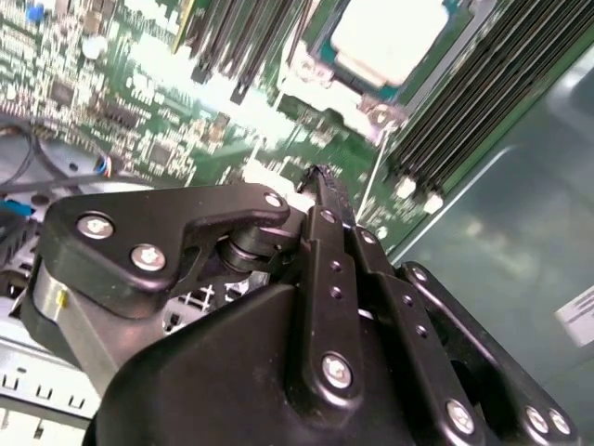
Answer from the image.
The estimated depth of the point at (53, 233) from the camera is 6.9cm.
Of the point at (431, 207) and the point at (477, 329), the one in front from the camera's view is the point at (477, 329).
As far as I can tell, the point at (348, 110) is 19.7cm from the camera.
Between the point at (476, 172) and the point at (200, 83), the object deeper in the scene is the point at (476, 172).
Seen from the camera, the point at (284, 264) lies at a depth of 11.9cm.
From the point at (53, 233) to the point at (431, 207) it is 19.1cm.
distance from the point at (200, 83) to the point at (284, 264) is roughly 11.0cm
